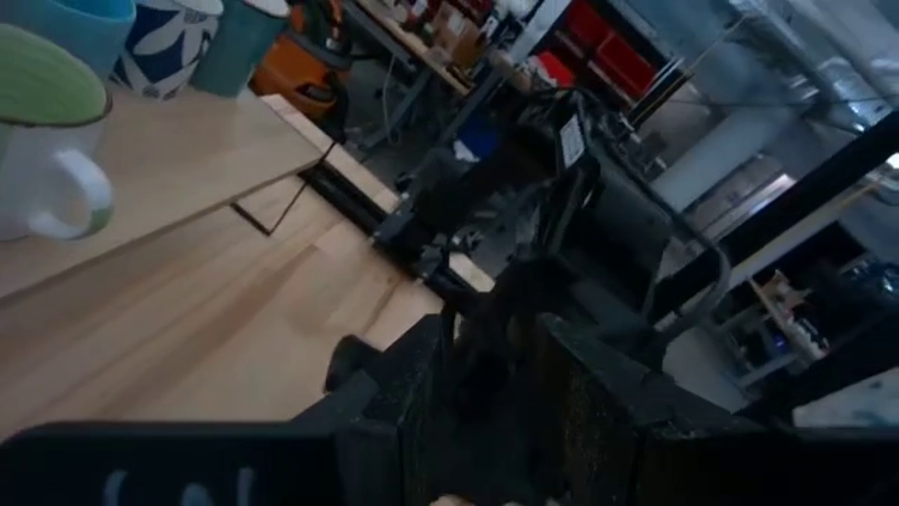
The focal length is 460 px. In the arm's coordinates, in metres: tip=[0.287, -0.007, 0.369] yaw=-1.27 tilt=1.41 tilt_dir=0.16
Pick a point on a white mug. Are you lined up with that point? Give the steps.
White mug: pixel (54, 96)
Spot straight below the gripper: below the picture
Gap right in the picture ≈ -0.193 m
Gap up in the picture ≈ 0.188 m
Picture right, in the arm's axes = (cos(yaw), sin(yaw)) = (cos(-1.27), sin(-1.27)) = (0.296, -0.955)
Picture up, in the arm's axes = (-sin(yaw), cos(yaw)) = (0.955, 0.296)
Move = gap right · picture right + gap up · picture up = -0.193 · (0.296, -0.955) + 0.188 · (0.955, 0.296) = (0.122, 0.240) m
Goal = tip + move = (0.287, -0.007) + (0.122, 0.240) = (0.409, 0.233) m
Distance to move = √(0.122² + 0.240²) = 0.269 m
Lined up (within 0.02 m)? 0.269 ≥ 0.02, so no
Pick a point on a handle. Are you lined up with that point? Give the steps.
Handle: pixel (73, 163)
Spot straight below the gripper: below the picture
Gap right in the picture ≈ -0.153 m
Gap up in the picture ≈ 0.144 m
Picture right, in the arm's axes = (cos(yaw), sin(yaw)) = (cos(-1.27), sin(-1.27)) = (0.296, -0.955)
Picture up, in the arm's axes = (-sin(yaw), cos(yaw)) = (0.955, 0.296)
Move = gap right · picture right + gap up · picture up = -0.153 · (0.296, -0.955) + 0.144 · (0.955, 0.296) = (0.092, 0.189) m
Goal = tip + move = (0.287, -0.007) + (0.092, 0.189) = (0.379, 0.182) m
Distance to move = √(0.092² + 0.189²) = 0.210 m
Lined up (within 0.02 m)? 0.210 ≥ 0.02, so no
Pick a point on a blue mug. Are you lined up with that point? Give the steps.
Blue mug: pixel (86, 26)
Spot straight below the gripper: below the picture
Gap right in the picture ≈ -0.231 m
Gap up in the picture ≈ 0.269 m
Picture right, in the arm's axes = (cos(yaw), sin(yaw)) = (cos(-1.27), sin(-1.27)) = (0.296, -0.955)
Picture up, in the arm's axes = (-sin(yaw), cos(yaw)) = (0.955, 0.296)
Move = gap right · picture right + gap up · picture up = -0.231 · (0.296, -0.955) + 0.269 · (0.955, 0.296) = (0.189, 0.300) m
Goal = tip + move = (0.287, -0.007) + (0.189, 0.300) = (0.476, 0.293) m
Distance to move = √(0.189² + 0.300²) = 0.355 m
Lined up (within 0.02 m)? 0.355 ≥ 0.02, so no
